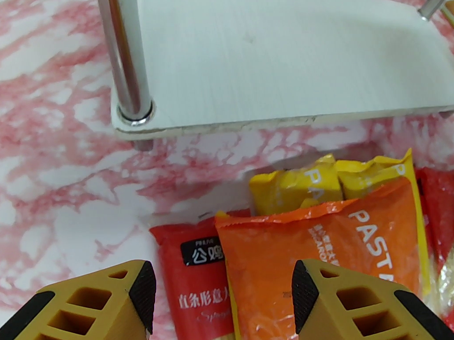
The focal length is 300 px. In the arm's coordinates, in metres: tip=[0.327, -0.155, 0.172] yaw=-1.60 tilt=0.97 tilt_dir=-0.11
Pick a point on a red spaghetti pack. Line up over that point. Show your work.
Red spaghetti pack: at (186, 279)
Going straight down, the gripper lands at: (184, 270)
Offset right in the picture: about 0.001 m
Offset up in the picture: about -0.007 m
Picture right, in the arm's axes = (cos(yaw), sin(yaw)) = (cos(-1.60), sin(-1.60)) = (-0.029, -1.000)
Picture up, in the arm's axes = (-sin(yaw), cos(yaw)) = (1.000, -0.029)
Move = offset right * picture right + offset up * picture up = 0.001 * (-0.029, -1.000) + (-0.007) * (1.000, -0.029) = (-0.007, -0.001) m
New position = tip + move = (0.327, -0.155) + (-0.007, -0.001) = (0.320, -0.156) m
Distance to move = sqrt((-0.007)^2 + (-0.001)^2) = 0.007 m
Lined up to begin with (within 0.02 m)? 0.007 < 0.02, so yes
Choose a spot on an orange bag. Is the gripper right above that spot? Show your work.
Orange bag: at (314, 243)
Going straight down, the gripper lands at: (184, 270)
Offset right in the picture: about 0.085 m
Offset up in the picture: about 0.014 m
Picture right, in the arm's axes = (cos(yaw), sin(yaw)) = (cos(-1.60), sin(-1.60)) = (-0.029, -1.000)
Picture up, in the arm's axes = (-sin(yaw), cos(yaw)) = (1.000, -0.029)
Move = offset right * picture right + offset up * picture up = 0.085 * (-0.029, -1.000) + 0.014 * (1.000, -0.029) = (0.012, -0.085) m
New position = tip + move = (0.327, -0.155) + (0.012, -0.085) = (0.339, -0.240) m
Distance to move = sqrt(0.012^2 + (-0.085)^2) = 0.086 m
Lined up (within 0.02 m)? 0.086 >= 0.02, so no
